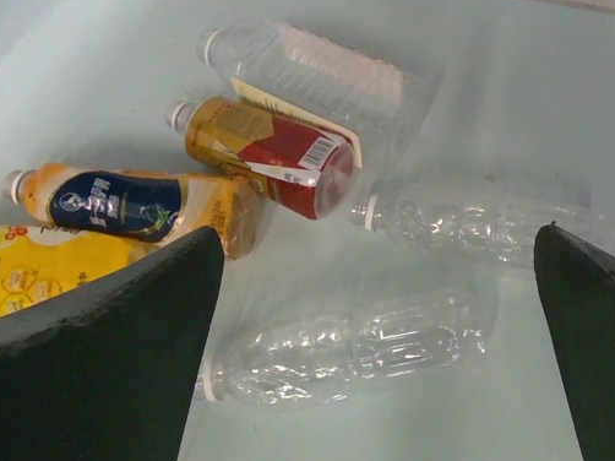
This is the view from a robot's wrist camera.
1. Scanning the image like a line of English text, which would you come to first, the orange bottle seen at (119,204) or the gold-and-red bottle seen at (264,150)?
the orange bottle
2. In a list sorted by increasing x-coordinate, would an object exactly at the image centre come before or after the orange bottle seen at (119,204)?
after
